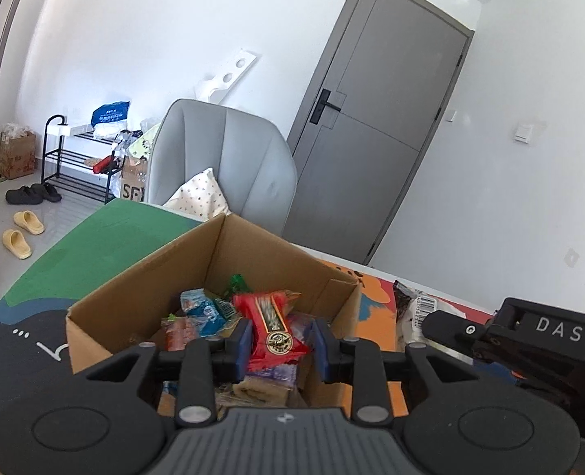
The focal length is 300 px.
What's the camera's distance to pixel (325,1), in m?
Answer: ~1.417 m
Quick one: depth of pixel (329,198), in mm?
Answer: ~1980 mm
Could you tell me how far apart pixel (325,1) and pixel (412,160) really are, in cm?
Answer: ~117.8 cm
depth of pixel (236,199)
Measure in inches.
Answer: ~36.2 in
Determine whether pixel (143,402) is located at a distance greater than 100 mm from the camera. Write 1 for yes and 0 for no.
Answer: 0
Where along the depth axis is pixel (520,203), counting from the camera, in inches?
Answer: ~38.1 in
